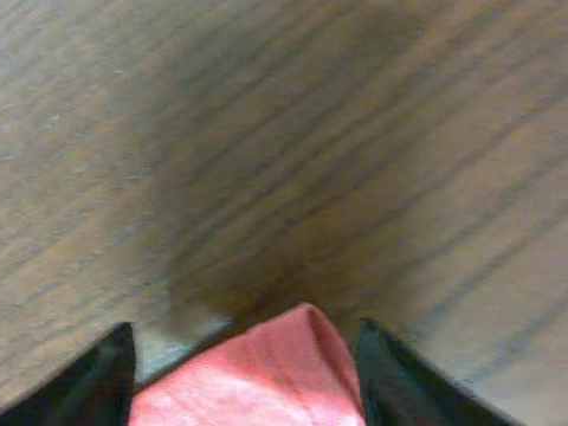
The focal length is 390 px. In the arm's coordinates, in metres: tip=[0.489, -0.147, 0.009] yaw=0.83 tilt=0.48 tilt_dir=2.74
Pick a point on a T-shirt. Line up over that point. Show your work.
T-shirt: at (258, 367)
Where the gripper would land: (249, 338)
Offset right in the image ≈ 0.003 m
Offset up in the image ≈ -0.007 m
Image right, in the arm's axes = (cos(yaw), sin(yaw)) = (cos(0.83), sin(0.83)) = (0.675, 0.738)
Image up, in the arm's axes = (-sin(yaw), cos(yaw)) = (-0.738, 0.675)
Move = offset right × image right + offset up × image up = 0.003 × (0.675, 0.738) + (-0.007) × (-0.738, 0.675) = (0.007, -0.003) m
Target = tip + move = (0.489, -0.147) + (0.007, -0.003) = (0.496, -0.150) m
Distance to move = √(0.007² + (-0.003)²) = 0.008 m
Already lined up (within 0.02 m)? 0.008 < 0.02, so yes
